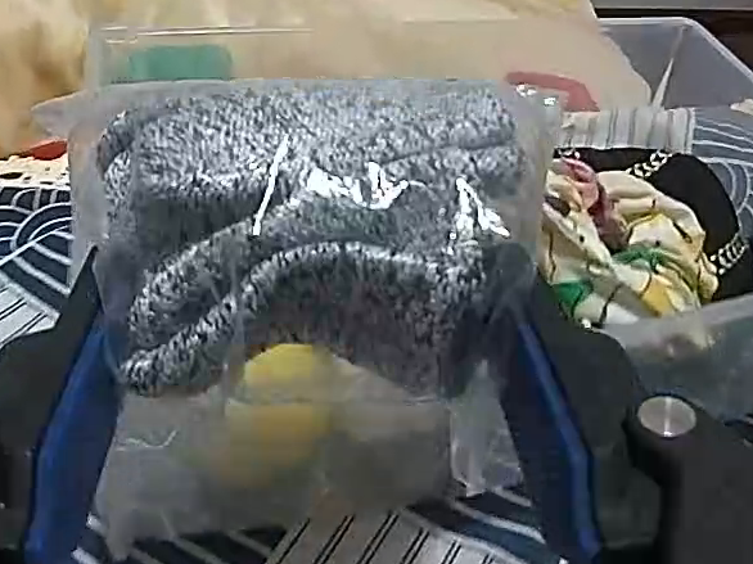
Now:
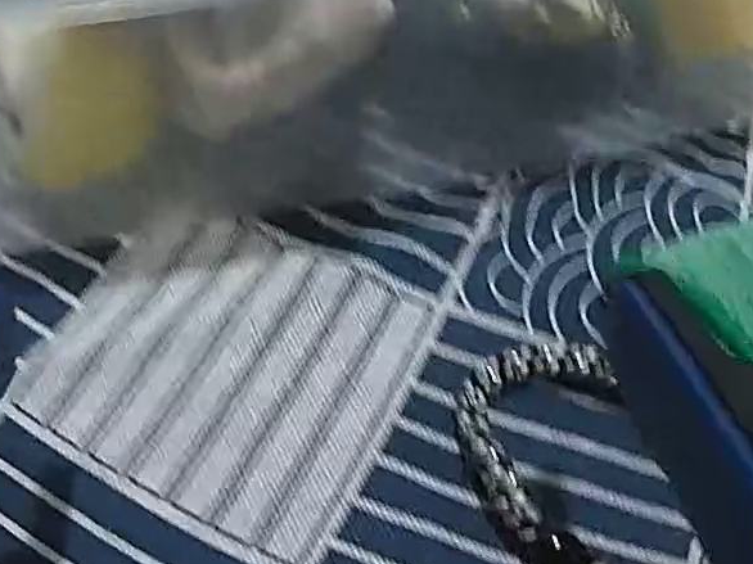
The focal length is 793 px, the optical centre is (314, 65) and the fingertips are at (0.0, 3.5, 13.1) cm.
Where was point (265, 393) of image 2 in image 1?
out of view
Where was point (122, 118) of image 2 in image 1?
[296, 430]
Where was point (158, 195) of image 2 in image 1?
[326, 498]
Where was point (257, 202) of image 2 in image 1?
[404, 494]
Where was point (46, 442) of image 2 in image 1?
out of view
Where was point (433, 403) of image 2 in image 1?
out of view
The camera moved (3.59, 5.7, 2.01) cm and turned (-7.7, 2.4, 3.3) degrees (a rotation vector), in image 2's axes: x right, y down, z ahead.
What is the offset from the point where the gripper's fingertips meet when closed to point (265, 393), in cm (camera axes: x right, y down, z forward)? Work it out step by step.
In image 1: out of view, so can't triangulate
Depth by eye: about 15.7 cm
Right of the camera: about -1.0 cm
Down from the camera: about 6.9 cm
Offset = (right, down, depth) - fingertips = (-1.0, 6.9, 15.7) - (0.0, 3.5, 13.1) = (-1.0, 3.4, 2.6) cm
If I closed now, would that point be between the fingertips? no
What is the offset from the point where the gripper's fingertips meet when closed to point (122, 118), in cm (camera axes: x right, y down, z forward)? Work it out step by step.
In image 1: (296, 430)
Lens distortion: too large to triangulate
Depth by eye: about 15.9 cm
Right of the camera = (x - centre x) * depth / focal length = (122 - 314) * 15.9 / 793 = -3.8 cm
Down from the camera = (y - centre y) * depth / focal length = (118 - 65) * 15.9 / 793 = 1.1 cm
Offset = (right, down, depth) - fingertips = (-3.8, 1.1, 15.9) - (0.0, 3.5, 13.1) = (-3.8, -2.4, 2.8) cm
If I closed now, would that point be between the fingertips? no
